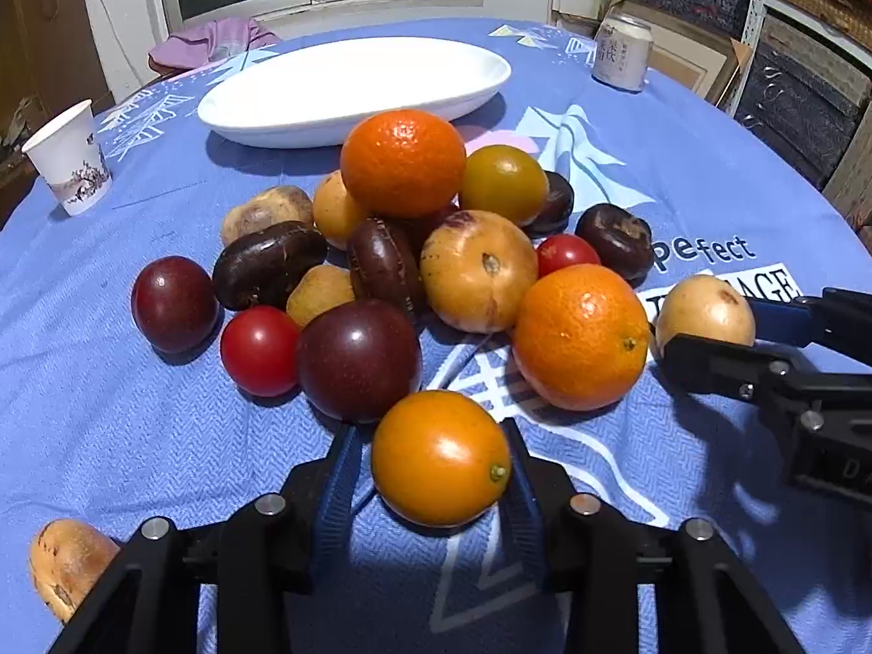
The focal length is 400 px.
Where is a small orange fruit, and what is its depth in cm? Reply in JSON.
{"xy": [440, 456], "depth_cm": 9.1}
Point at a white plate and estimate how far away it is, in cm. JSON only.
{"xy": [305, 97], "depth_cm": 29.7}
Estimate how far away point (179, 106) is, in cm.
35.2
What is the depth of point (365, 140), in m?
0.119
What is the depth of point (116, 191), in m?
0.239
